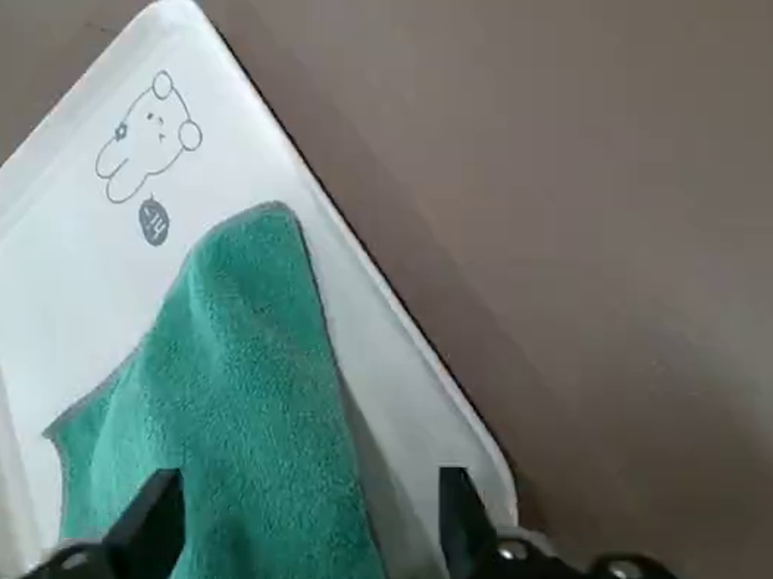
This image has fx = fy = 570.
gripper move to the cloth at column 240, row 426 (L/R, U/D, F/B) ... 0.9 inches left / 0.3 inches up / 0.8 inches forward.
